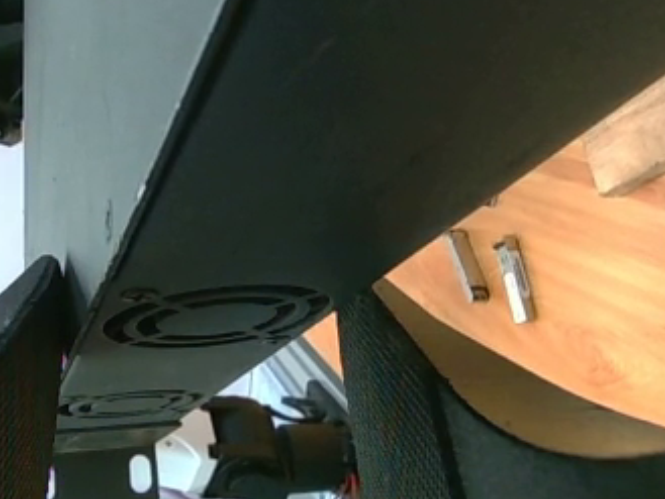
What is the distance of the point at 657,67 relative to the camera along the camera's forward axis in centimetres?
7.7

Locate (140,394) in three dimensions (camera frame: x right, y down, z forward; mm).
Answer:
(-42, 32, 173)

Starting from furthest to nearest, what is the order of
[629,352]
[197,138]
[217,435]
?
[217,435], [629,352], [197,138]

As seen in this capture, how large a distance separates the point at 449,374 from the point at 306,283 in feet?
0.116

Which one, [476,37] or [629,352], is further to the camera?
[629,352]

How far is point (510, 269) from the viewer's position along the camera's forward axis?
0.532 metres

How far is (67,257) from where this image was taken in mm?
144

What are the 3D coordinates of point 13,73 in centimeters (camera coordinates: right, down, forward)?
(-16.2, -8.9, 37.5)

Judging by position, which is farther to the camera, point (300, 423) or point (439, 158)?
point (300, 423)

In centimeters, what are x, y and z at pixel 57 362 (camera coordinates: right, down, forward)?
(-3.9, 1.6, 10.8)

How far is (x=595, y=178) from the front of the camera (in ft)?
1.478

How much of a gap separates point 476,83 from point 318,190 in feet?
0.078

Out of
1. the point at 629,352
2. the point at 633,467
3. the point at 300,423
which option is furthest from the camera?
the point at 300,423

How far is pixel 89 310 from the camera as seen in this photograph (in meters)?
0.121

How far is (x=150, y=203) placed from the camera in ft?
0.285

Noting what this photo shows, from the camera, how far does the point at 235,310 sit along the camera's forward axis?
0.414 ft

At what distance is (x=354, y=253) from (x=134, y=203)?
36mm

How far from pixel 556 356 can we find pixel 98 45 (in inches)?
17.25

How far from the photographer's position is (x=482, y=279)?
0.575 metres

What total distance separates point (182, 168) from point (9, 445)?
0.118 ft

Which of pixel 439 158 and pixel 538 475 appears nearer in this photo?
pixel 538 475

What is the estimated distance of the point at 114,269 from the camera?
0.105 meters

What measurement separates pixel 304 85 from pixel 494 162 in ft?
0.097
